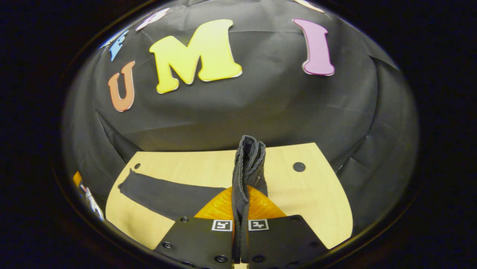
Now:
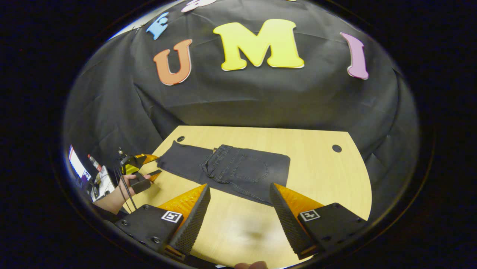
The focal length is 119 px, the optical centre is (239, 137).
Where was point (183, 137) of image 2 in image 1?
[139, 164]
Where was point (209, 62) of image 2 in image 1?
[148, 85]
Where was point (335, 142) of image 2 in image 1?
[297, 158]
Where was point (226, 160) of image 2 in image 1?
[169, 191]
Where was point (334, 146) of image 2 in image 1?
[295, 164]
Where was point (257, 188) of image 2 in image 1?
hidden
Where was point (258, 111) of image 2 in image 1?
[200, 134]
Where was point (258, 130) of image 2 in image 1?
[205, 155]
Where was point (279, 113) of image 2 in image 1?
[223, 133]
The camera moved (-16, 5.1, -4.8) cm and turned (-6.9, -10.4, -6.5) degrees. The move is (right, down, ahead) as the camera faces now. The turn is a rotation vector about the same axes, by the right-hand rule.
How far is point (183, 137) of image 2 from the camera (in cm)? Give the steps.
In image 1: (139, 164)
Lens distortion: too large to triangulate
Estimated depth ≈ 66.0 cm
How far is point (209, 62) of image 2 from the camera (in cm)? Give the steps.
In image 1: (148, 85)
Lens distortion: too large to triangulate
Estimated depth ≈ 43.6 cm
